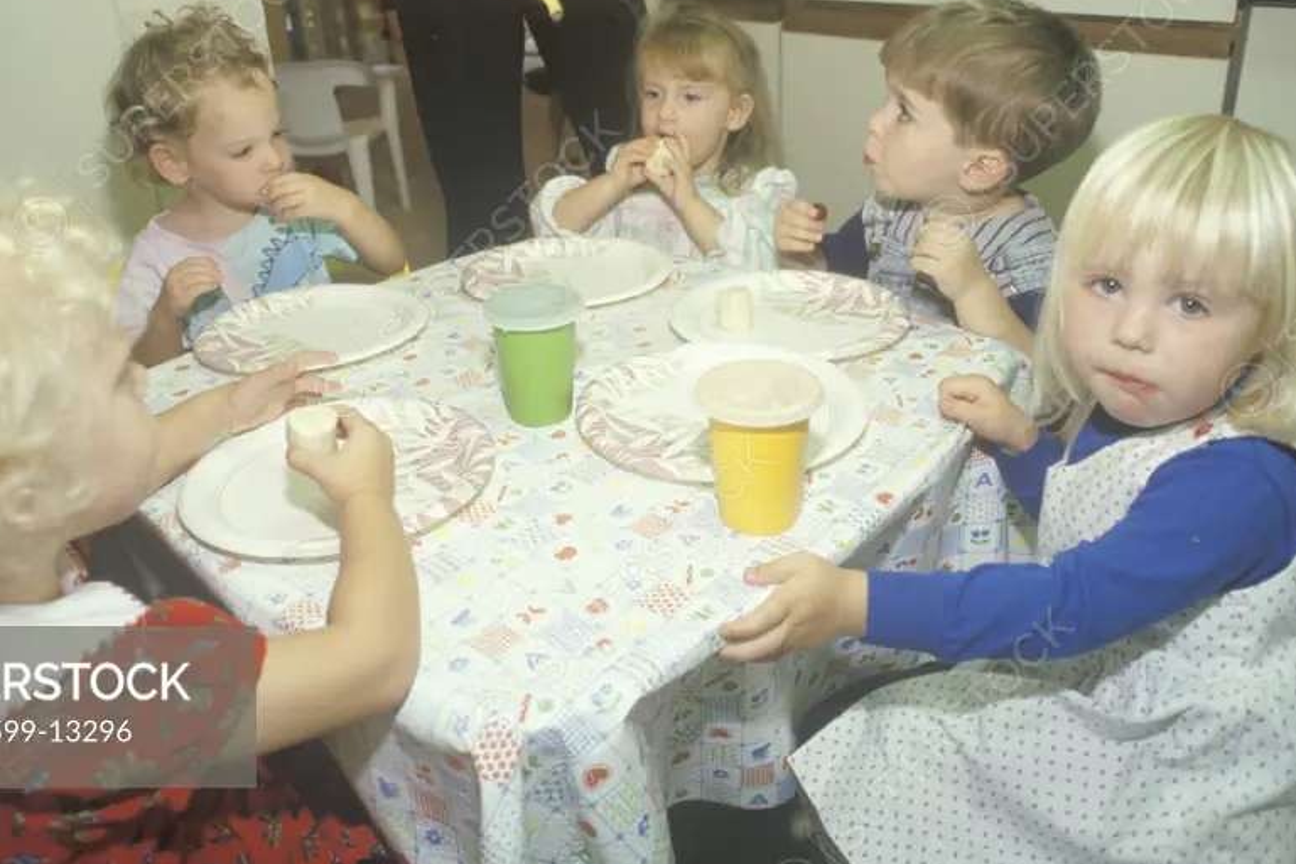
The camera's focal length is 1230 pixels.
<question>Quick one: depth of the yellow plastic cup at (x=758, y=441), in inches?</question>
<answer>28.0 in</answer>
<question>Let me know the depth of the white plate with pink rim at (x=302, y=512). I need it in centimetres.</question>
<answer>77.4 cm</answer>
